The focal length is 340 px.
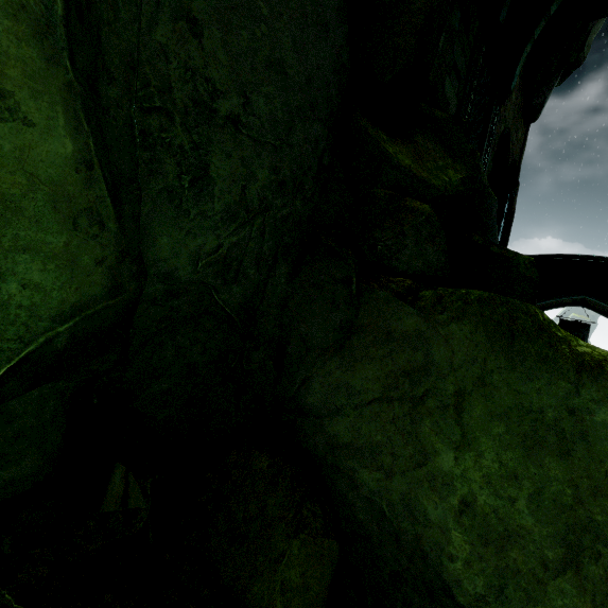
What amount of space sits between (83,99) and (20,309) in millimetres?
1015

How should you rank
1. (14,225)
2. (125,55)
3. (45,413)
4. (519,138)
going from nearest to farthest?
1. (14,225)
2. (125,55)
3. (45,413)
4. (519,138)

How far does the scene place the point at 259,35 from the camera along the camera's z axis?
2946 millimetres

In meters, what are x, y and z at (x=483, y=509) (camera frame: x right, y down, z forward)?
(1.35, 1.54, 2.55)

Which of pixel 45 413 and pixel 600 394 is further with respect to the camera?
pixel 600 394

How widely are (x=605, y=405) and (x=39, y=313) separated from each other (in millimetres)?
4098

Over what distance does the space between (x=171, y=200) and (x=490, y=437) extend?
321 centimetres

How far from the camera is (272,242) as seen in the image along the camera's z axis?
3446 mm

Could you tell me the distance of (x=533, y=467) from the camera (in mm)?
2670

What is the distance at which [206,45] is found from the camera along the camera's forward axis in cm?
261

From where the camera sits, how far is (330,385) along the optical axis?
328 centimetres

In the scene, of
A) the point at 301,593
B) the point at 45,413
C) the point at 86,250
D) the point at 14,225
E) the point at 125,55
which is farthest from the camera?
the point at 301,593

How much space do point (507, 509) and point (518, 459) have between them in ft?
1.23

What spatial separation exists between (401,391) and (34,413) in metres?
2.72

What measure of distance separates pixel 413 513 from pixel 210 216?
9.58 feet

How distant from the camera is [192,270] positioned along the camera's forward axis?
9.73 ft

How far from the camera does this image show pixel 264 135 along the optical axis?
10.4 feet

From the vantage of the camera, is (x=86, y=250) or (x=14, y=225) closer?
(x=14, y=225)

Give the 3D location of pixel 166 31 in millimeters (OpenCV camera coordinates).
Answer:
(-979, -1949, 2396)

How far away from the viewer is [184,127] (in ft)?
8.63

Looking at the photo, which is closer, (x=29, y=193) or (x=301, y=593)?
(x=29, y=193)

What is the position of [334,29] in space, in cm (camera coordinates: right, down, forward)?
(35, -307, 367)

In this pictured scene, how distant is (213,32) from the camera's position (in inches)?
104
